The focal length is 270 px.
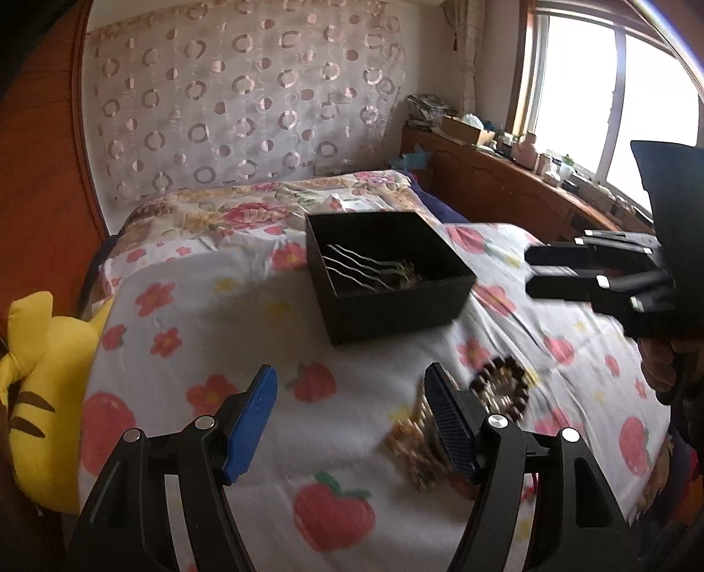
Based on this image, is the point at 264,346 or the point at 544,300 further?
the point at 264,346

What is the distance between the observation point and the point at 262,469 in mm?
144

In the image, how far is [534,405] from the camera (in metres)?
0.186

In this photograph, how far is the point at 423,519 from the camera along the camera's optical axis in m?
0.125

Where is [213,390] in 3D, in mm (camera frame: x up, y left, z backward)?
(-71, 107, -182)

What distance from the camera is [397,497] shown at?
0.451 ft

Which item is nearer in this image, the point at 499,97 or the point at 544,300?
the point at 544,300

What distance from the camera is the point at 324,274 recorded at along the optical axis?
0.693ft

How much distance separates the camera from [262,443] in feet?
0.519

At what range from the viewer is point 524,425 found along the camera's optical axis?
0.173 metres

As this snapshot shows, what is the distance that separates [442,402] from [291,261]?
252mm

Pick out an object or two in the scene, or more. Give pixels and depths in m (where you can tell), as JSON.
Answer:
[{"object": "yellow striped plush toy", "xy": [40, 396]}, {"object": "dark brown bead bracelet", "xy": [502, 387]}, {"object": "black open box", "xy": [387, 273], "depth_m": 0.276}, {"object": "cluttered wooden sideboard", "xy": [506, 176], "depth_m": 1.265}, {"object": "patterned curtain", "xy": [247, 101], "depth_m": 1.370}]

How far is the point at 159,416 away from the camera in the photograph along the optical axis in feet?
0.514

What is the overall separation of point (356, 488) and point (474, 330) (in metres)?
0.182

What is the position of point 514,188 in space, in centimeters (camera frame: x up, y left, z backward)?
(62.6, -92.2, -124.3)

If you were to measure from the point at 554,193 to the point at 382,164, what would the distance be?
4.706ft

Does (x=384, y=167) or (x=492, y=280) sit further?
(x=384, y=167)

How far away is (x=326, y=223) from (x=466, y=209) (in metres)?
1.643
